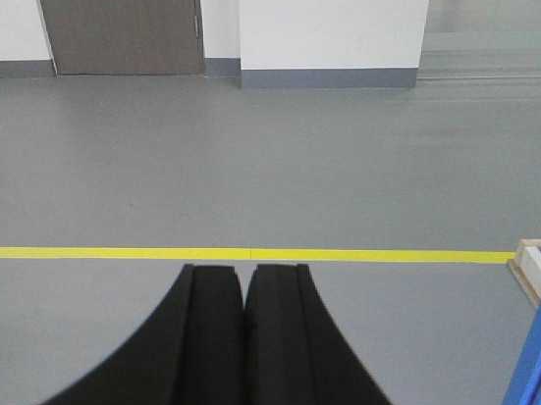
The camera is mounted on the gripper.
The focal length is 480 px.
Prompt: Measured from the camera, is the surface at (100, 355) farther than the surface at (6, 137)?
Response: no

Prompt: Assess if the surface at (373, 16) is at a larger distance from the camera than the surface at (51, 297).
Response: yes

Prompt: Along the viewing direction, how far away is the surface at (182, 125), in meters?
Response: The surface at (182, 125) sits about 2.31 m away.

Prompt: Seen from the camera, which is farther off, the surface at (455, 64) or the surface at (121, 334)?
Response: The surface at (455, 64) lies farther out.

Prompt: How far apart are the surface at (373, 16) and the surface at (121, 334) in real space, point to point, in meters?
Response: About 2.00 m.

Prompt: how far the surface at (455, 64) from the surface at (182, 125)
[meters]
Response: About 1.54 m.

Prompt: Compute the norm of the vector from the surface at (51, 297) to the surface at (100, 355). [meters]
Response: Close to 0.28 m.

